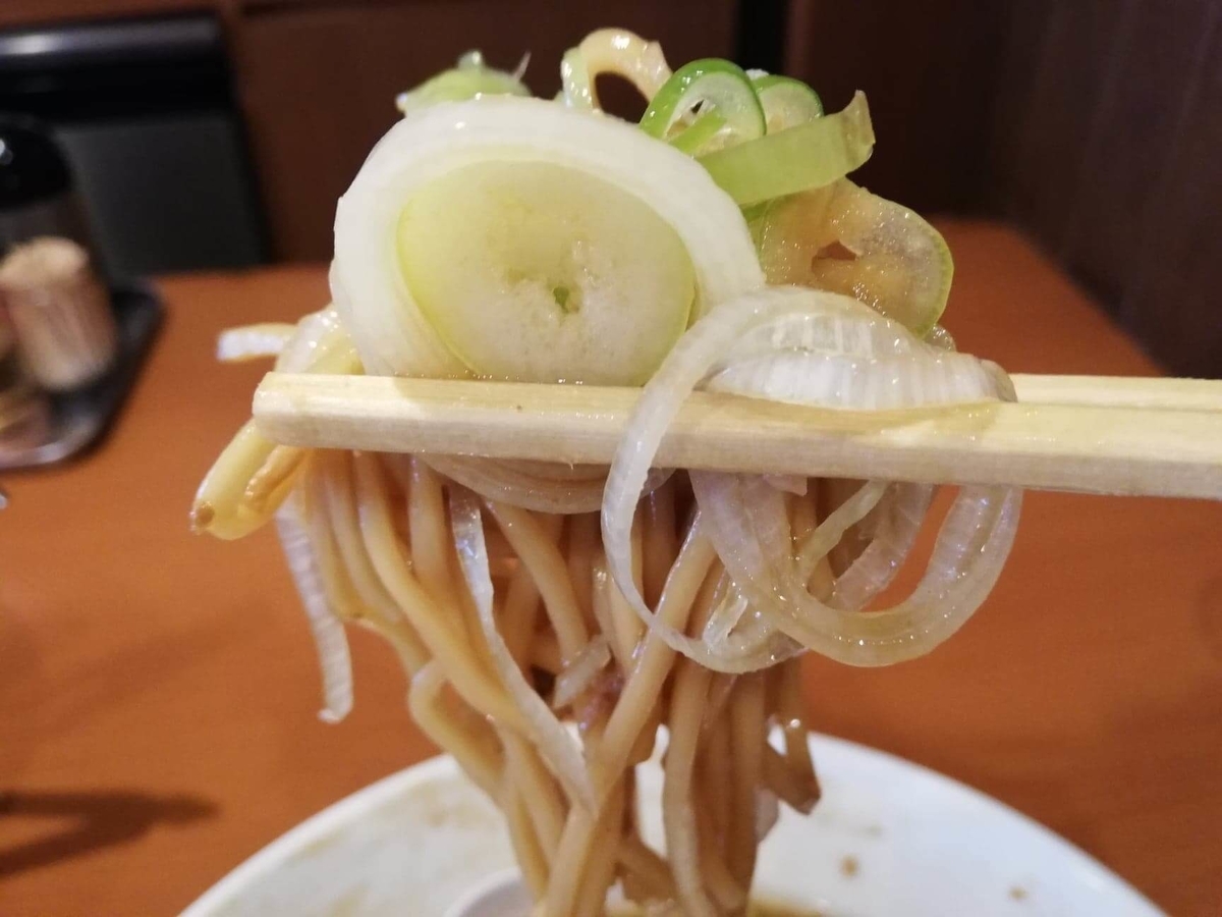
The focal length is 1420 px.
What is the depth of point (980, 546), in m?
0.105
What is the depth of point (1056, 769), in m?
0.159
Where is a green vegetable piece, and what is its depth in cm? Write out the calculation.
Pixel: (856, 251)
Endpoints: (750, 212), (949, 285)
Size in pixels = √((949 − 750)² + (285 − 212)²) = 212 px
Actual size ≈ 1.6 cm
Distance = focal length × actual size ÷ size in pixels = 1420 × 1.6 ÷ 212 = 10.7 cm
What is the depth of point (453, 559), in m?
0.113
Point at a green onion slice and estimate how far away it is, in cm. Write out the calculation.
Pixel: (794, 157)
Endpoints: (717, 182), (873, 129)
Size in pixels = √((873 − 717)² + (182 − 129)²) = 165 px
Actual size ≈ 1.1 cm
Distance = focal length × actual size ÷ size in pixels = 1420 × 1.1 ÷ 165 = 9.5 cm
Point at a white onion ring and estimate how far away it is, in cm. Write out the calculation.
Pixel: (764, 507)
Endpoints: (695, 328), (947, 636)
Size in pixels = √((947 − 695)² + (636 − 328)²) = 398 px
Actual size ≈ 2.9 cm
Distance = focal length × actual size ÷ size in pixels = 1420 × 2.9 ÷ 398 = 10.3 cm
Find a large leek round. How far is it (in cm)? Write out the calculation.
Pixel: (540, 269)
Endpoints: (335, 247), (750, 239)
Size in pixels = √((750 − 335)² + (247 − 239)²) = 415 px
Actual size ≈ 2.9 cm
Distance = focal length × actual size ÷ size in pixels = 1420 × 2.9 ÷ 415 = 9.9 cm
